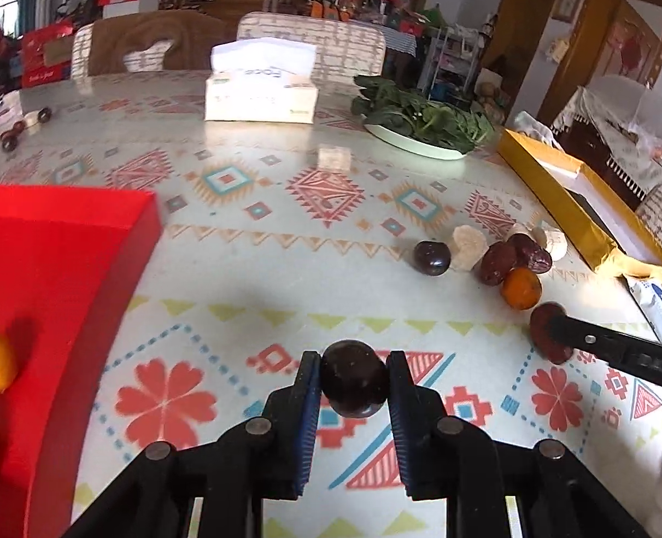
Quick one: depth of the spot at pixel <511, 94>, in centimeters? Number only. 273.9
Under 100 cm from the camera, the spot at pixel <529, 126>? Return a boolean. true
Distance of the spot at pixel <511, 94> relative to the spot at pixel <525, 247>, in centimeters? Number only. 346.3
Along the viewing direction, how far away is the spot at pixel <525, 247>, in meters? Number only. 0.260
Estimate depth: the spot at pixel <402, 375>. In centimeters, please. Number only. 9.8
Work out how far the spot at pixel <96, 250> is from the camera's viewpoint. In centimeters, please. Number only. 20.0
